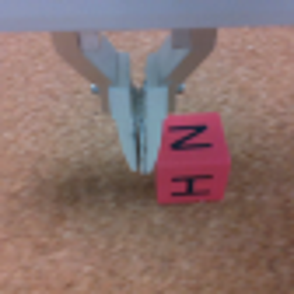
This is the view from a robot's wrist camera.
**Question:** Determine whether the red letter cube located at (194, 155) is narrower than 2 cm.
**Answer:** No.

